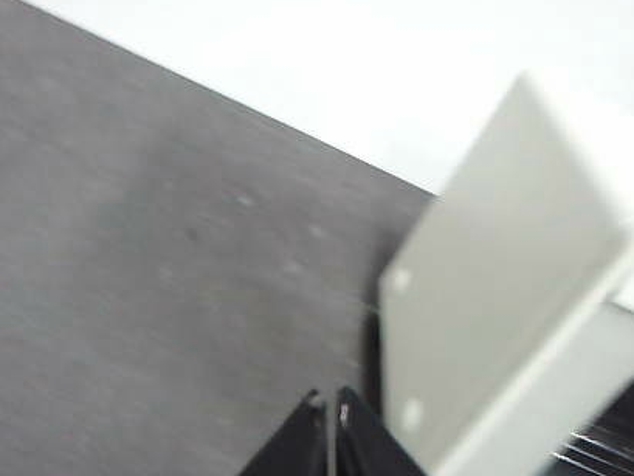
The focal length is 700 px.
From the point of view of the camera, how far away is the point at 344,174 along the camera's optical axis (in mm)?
719

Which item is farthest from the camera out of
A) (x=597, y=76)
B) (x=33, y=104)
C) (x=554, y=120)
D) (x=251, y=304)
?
(x=597, y=76)

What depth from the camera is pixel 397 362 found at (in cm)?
40.4

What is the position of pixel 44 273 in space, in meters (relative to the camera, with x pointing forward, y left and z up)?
(0.401, 0.153, -0.020)

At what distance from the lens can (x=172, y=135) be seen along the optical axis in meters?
0.61

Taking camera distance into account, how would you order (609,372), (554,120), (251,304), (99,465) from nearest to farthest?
(609,372)
(99,465)
(554,120)
(251,304)

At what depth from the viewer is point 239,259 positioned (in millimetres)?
502

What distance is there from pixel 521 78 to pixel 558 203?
13.1cm

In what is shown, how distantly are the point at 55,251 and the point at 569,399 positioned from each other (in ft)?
0.97

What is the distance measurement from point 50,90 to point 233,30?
0.649 ft

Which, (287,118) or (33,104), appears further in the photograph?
(287,118)

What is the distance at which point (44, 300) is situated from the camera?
1.257 ft

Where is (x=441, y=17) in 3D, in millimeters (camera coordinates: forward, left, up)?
(672, -118, 210)

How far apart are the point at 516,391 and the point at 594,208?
0.08 metres

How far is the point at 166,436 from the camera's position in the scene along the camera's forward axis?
0.34 meters

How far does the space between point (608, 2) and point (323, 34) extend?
0.27 m

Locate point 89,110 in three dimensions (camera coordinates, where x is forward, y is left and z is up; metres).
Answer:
(0.585, 0.187, 0.105)

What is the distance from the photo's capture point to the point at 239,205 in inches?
22.29

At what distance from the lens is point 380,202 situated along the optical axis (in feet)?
2.30

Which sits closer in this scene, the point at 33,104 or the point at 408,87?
the point at 33,104

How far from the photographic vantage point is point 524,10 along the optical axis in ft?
2.16

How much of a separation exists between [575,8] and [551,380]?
1.599 feet
